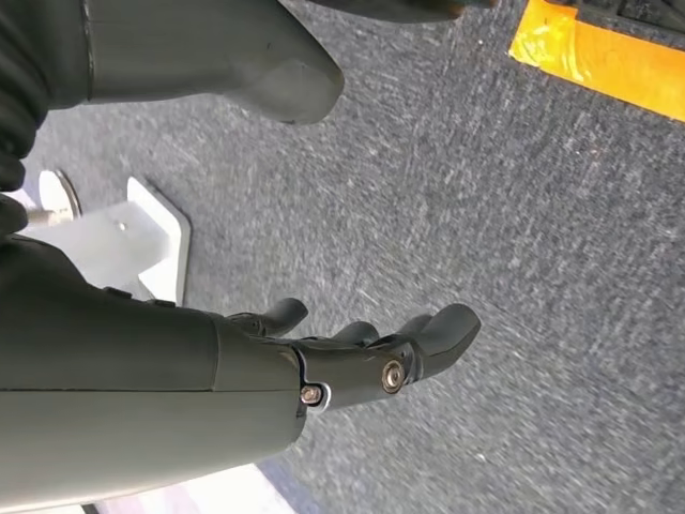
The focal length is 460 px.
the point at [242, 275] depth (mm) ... 1092
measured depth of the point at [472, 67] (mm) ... 611
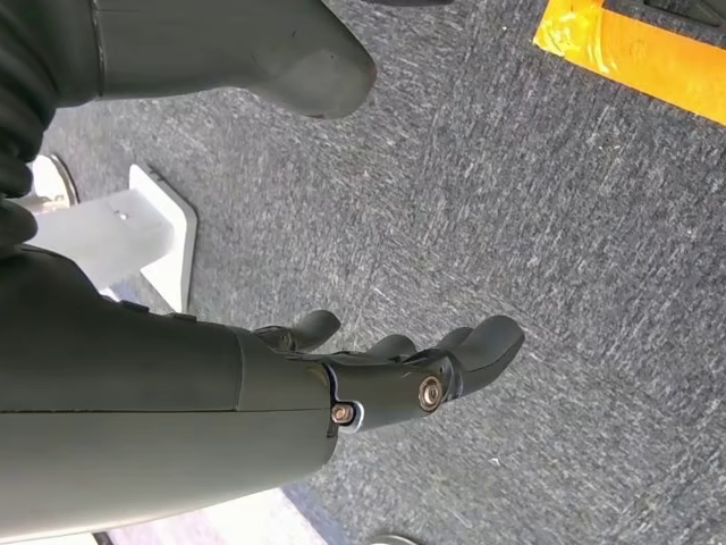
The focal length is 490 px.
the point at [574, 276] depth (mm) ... 618
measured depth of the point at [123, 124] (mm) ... 1331
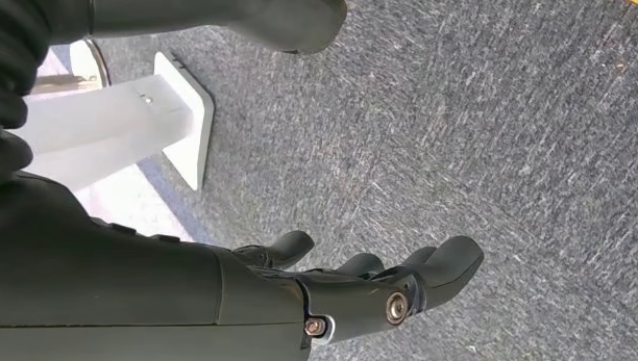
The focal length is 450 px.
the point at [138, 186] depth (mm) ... 1800
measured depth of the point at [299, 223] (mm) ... 1062
